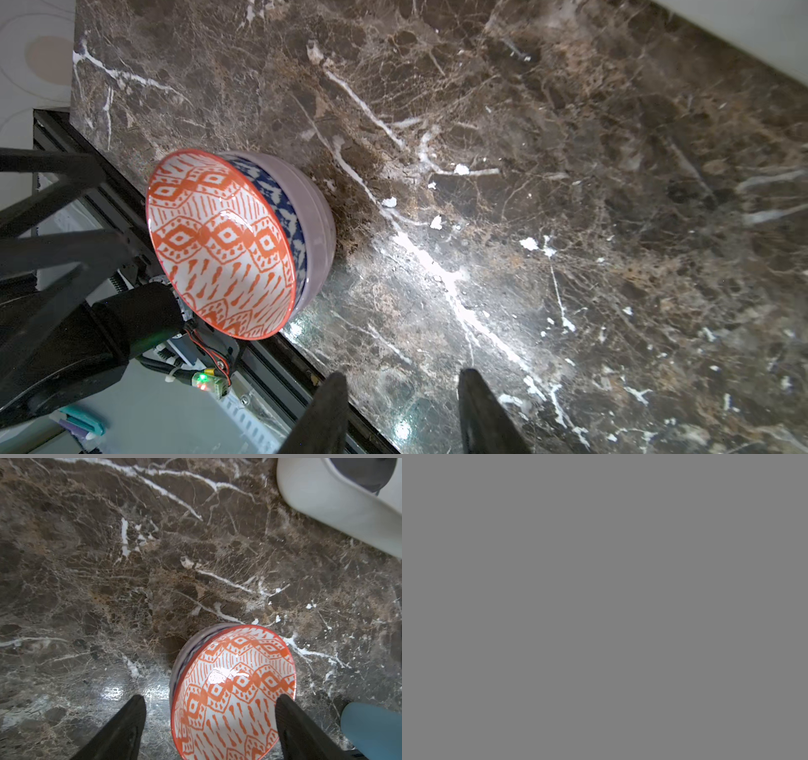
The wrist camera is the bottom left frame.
**Question:** I'm trying to figure out if the bowl at 233,667 or the spot at 121,491 is closer to the camera. Which?
**Answer:** bowl at 233,667

**Question:** From where this photo was taken, how far away is the spot at 153,729 in m?
**Answer:** 0.197

**Question:** I'd like to know which is nearer the camera: the spot at 394,516 or the spot at 240,633.
**Answer:** spot at 240,633

**Question:** Can you tell how much farther the camera is from the spot at 360,731 than from the spot at 132,627 in m?
**Answer:** 0.053

